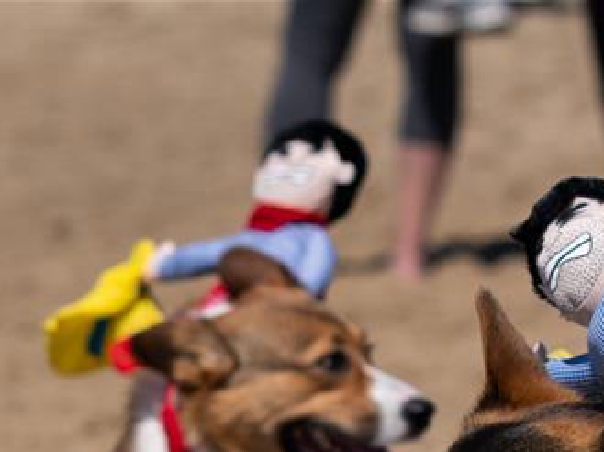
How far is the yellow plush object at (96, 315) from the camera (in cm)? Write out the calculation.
Opposite edges: (44, 345), (158, 249)
Physical size ≈ 36.6 cm
Apparent size = √((158 - 44)² + (345 - 249)²) = 149 px
Focal length ≈ 4240 px
Depth = focal length · physical size / apparent size = 4240 · 36.6 / 149 = 1041.5 cm
